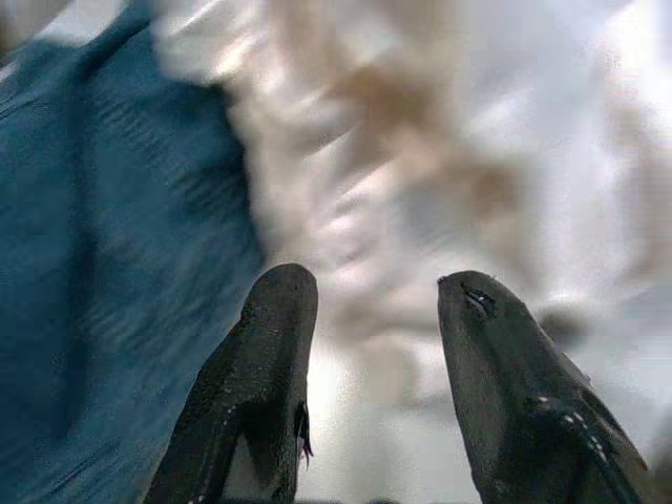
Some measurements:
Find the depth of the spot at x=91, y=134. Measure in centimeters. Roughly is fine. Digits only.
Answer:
21
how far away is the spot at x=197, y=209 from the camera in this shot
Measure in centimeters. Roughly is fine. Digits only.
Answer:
21
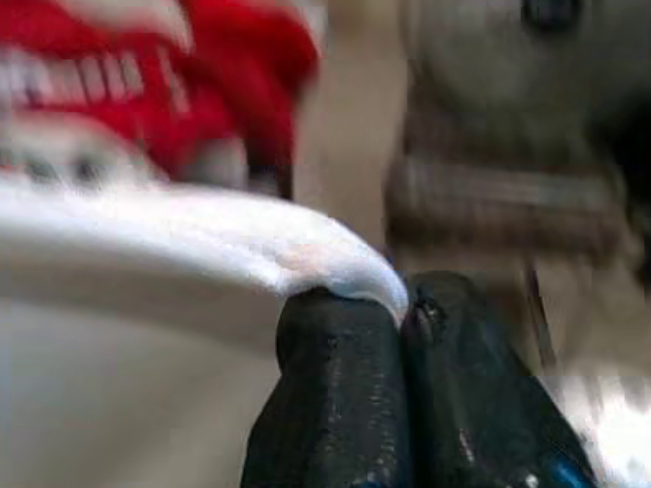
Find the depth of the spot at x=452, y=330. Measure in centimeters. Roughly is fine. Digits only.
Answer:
8
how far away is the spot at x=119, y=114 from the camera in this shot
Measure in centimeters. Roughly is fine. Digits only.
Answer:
51
